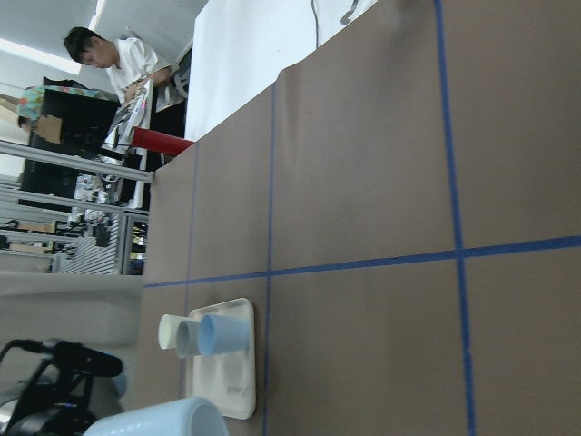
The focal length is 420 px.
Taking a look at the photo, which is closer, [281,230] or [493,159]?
[493,159]

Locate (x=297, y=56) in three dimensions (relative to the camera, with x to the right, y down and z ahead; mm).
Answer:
(14, -387, 1017)

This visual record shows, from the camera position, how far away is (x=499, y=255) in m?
0.432

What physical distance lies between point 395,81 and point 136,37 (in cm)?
228.0

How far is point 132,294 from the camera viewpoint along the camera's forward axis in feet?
6.270

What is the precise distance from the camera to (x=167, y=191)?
4.442 ft

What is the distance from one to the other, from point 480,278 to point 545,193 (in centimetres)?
10.7

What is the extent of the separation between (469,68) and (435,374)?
1.170 feet

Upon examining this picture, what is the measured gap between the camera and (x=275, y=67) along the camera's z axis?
43.19 inches

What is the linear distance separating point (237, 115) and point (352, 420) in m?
0.706

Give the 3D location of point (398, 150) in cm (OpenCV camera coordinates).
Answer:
(14.4, -9.0, 56.9)

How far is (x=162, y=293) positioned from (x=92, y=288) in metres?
0.743

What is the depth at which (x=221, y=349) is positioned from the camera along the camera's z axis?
2.516 feet

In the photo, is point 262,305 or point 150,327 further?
point 150,327

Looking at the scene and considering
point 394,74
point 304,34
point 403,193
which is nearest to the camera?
point 403,193

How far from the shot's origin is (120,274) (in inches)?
77.24

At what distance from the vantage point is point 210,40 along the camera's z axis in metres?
1.521

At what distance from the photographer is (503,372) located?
41.2cm

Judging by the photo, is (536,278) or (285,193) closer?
(536,278)

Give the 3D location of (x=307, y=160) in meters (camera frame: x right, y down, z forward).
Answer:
(0.028, -0.099, 0.737)

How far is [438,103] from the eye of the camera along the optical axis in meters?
0.524

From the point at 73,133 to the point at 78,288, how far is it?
32.10 inches

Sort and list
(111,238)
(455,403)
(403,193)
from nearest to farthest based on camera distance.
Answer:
(455,403) < (403,193) < (111,238)
